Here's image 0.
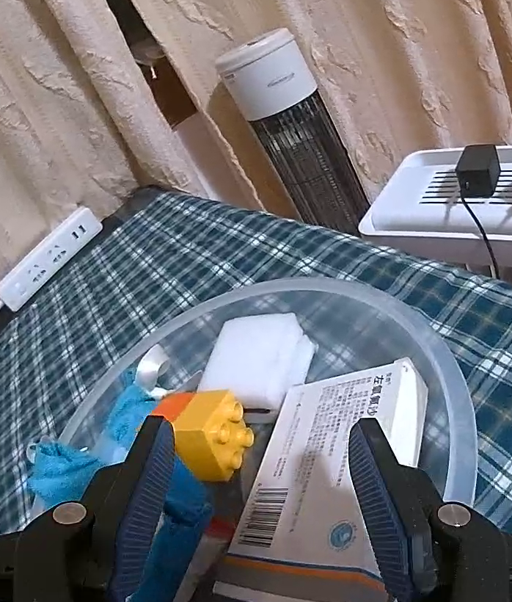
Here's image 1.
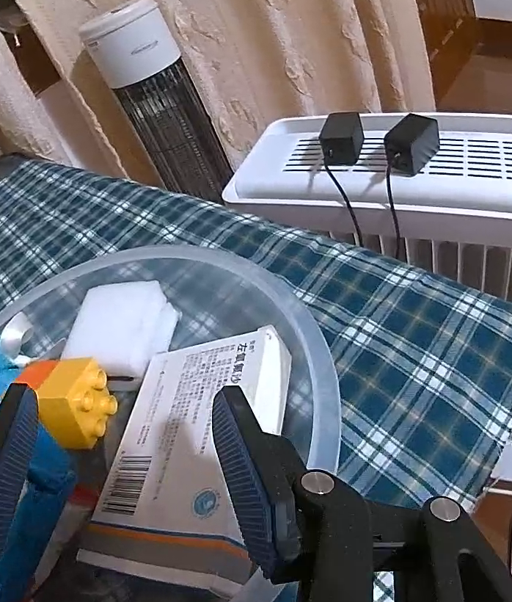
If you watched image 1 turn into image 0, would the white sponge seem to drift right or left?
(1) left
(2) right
2
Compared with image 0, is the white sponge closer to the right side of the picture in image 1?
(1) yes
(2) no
2
